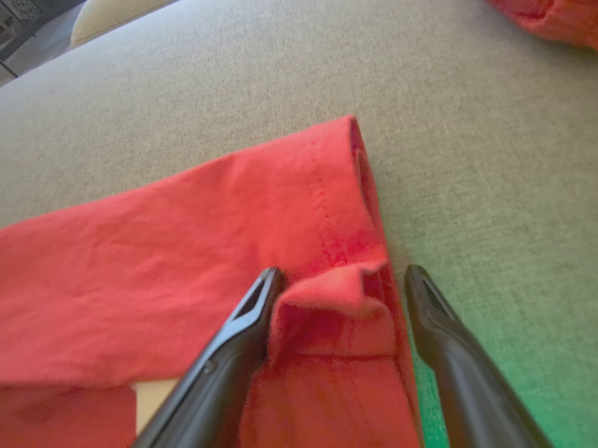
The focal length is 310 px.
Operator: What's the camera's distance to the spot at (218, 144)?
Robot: About 0.156 m
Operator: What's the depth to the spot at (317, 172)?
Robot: About 0.104 m
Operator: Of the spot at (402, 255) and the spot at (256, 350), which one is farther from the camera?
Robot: The spot at (402, 255)
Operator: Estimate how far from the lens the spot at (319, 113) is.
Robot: About 0.144 m
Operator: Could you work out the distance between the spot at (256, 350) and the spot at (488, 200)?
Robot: About 0.090 m
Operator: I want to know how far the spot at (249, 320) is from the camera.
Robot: About 0.084 m
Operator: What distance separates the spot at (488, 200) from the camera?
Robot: About 0.100 m
